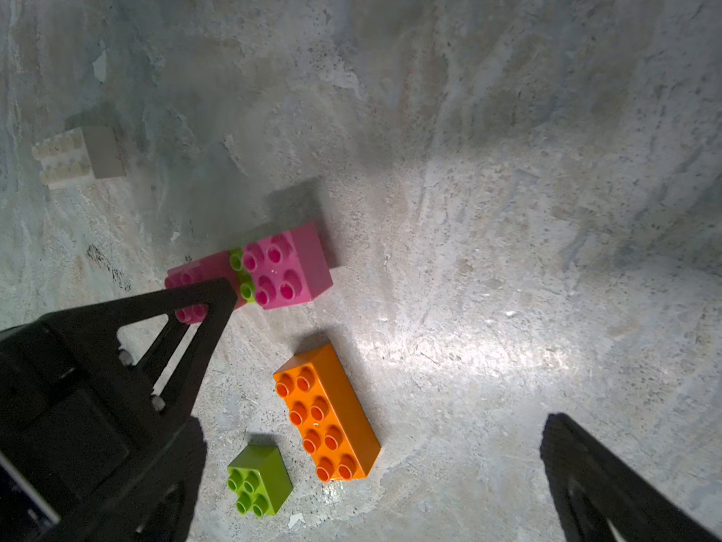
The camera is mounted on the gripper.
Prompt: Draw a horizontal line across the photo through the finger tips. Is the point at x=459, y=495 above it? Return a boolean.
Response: false

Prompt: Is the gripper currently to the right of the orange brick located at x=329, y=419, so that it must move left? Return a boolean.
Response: true

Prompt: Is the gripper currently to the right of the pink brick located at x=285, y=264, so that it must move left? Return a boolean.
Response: true

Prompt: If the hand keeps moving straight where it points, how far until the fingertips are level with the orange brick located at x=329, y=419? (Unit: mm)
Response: 60 mm

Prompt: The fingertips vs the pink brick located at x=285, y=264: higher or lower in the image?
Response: lower

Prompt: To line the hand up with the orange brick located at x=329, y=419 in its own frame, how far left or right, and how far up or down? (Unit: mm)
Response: left by 21 mm, down by 73 mm

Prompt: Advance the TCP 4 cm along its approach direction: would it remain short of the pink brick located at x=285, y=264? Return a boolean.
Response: true

